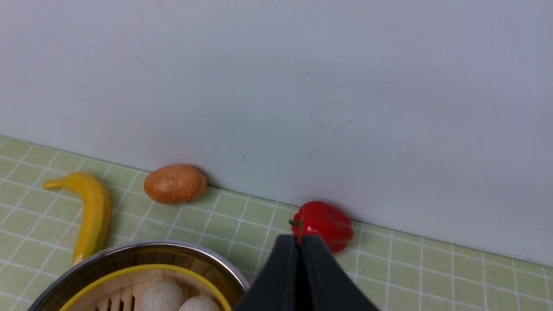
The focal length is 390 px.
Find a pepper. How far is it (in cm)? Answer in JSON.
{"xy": [321, 220], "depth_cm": 55.7}
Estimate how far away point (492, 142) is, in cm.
44.6
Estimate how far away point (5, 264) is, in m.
0.551
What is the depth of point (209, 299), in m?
0.472
